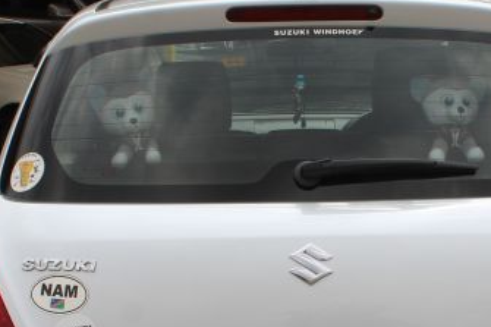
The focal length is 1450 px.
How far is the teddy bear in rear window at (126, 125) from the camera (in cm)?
332.5
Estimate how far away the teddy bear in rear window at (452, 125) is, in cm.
332.0
